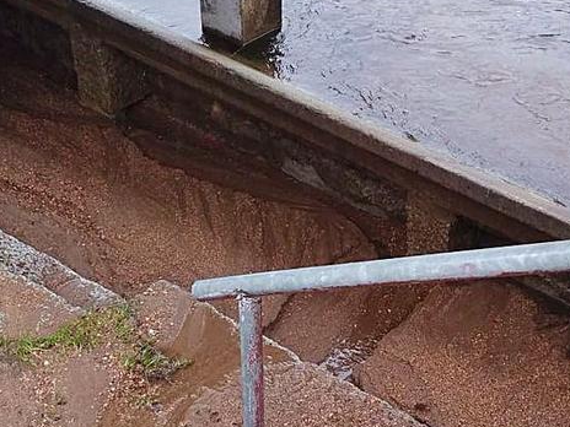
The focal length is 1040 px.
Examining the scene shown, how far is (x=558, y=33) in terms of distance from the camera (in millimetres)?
7151

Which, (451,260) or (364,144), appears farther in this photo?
(364,144)

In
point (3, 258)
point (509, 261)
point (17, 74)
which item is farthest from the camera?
point (17, 74)

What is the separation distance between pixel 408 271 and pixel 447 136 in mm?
3939

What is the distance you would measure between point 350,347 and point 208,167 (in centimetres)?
207

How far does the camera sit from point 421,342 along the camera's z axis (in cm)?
584

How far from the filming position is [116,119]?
8129mm

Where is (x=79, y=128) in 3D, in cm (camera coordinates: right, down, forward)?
(-159, -66, 822)

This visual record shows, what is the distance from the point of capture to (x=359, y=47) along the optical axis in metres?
7.14

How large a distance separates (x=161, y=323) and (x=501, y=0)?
3951 mm

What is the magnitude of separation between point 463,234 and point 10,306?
8.65 feet

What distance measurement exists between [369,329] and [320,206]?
111cm

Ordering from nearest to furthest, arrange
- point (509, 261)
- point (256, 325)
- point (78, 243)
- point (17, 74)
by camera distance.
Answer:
1. point (509, 261)
2. point (256, 325)
3. point (78, 243)
4. point (17, 74)

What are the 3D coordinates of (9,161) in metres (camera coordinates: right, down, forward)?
(-2.07, -0.39, 7.96)

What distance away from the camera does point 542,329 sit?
19.1 feet

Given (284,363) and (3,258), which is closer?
(284,363)

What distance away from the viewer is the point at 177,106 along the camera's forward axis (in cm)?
780

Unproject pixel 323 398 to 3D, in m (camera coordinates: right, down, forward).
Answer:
(0.17, 0.82, 4.58)

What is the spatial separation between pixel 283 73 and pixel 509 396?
271cm

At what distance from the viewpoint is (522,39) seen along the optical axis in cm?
710

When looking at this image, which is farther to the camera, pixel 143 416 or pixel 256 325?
pixel 143 416

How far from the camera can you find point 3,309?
16.8ft

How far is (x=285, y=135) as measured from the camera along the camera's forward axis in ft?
23.0
